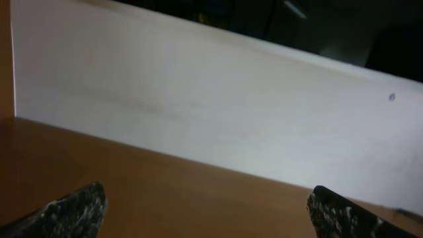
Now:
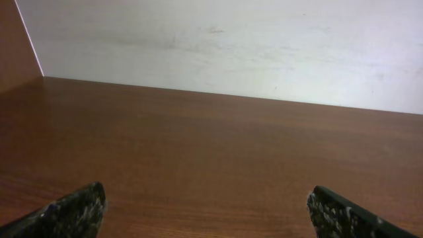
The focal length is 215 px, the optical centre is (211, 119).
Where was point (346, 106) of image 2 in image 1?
[303, 186]
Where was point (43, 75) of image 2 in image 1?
[16, 115]
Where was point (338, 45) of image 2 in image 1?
[297, 133]
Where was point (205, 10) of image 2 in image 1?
[189, 87]
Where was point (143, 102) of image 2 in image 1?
[115, 159]
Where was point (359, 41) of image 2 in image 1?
[313, 133]
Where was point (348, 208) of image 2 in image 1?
on the gripper
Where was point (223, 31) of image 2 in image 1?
[202, 106]
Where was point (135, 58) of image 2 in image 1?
[116, 115]
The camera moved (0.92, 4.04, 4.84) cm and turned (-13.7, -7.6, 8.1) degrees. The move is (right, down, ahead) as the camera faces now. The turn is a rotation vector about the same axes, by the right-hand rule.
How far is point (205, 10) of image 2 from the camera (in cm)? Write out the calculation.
Same point in image 1: (189, 87)
Lens distortion: small
With the camera's turn undone = (189, 87) rotated by (13.7, 7.6, -8.1) degrees = (209, 34)
Parallax in y = 34 - 10 = 24 px
Pixels from centre = 34 - 119 = -85 px
Depth = (focal length × move down - pixels from centre × move ahead) / parallax = (215 × 4.04 - (-85) × 4.84) / 24 = (868.6 - (-411.4)) / 24 = 1280 / 24 = 53.3 cm
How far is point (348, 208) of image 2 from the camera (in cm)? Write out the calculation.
Same point in image 1: it moves with the camera, so can't triangulate
Estimated depth ≈ 7.3 cm
